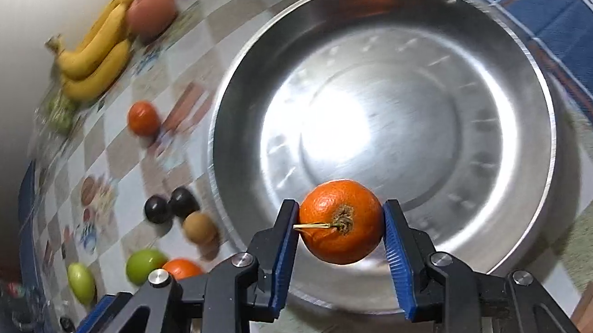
Prompt: If the only one of the small tan ball-shaped fruit at pixel (198, 226) and the tangerine at pixel (347, 206) left unmoved is the one nearest the lens, is the small tan ball-shaped fruit at pixel (198, 226) left unmoved?
Response: no

Prompt: A point further along the ray from the small tan ball-shaped fruit at pixel (198, 226) past the tangerine at pixel (347, 206) lies on which side of the tangerine at pixel (347, 206), left or right?
Response: right

Prompt: If the small tan ball-shaped fruit at pixel (198, 226) is tapped gently on its left side as the camera sees it, so it shifts a bit, are the tangerine at pixel (347, 206) and the small tan ball-shaped fruit at pixel (198, 226) further apart or closer together afterwards?
Response: closer together

